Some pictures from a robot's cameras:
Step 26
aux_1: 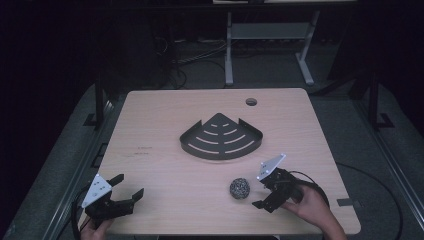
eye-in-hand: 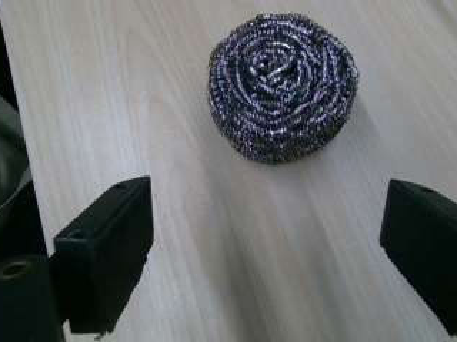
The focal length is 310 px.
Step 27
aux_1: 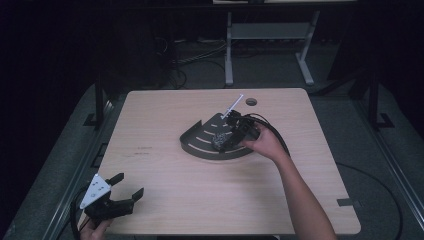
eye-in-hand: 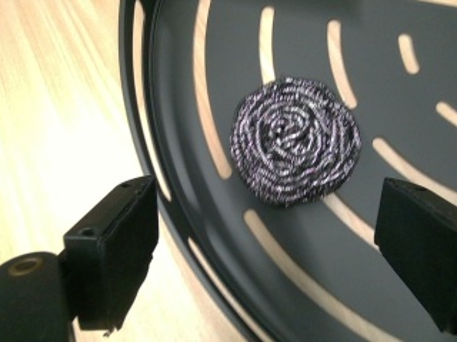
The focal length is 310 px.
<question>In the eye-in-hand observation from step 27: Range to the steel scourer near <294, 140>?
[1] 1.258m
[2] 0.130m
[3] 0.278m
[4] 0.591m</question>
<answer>2</answer>
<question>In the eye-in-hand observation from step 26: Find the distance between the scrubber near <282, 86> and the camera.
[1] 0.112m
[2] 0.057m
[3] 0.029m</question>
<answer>1</answer>
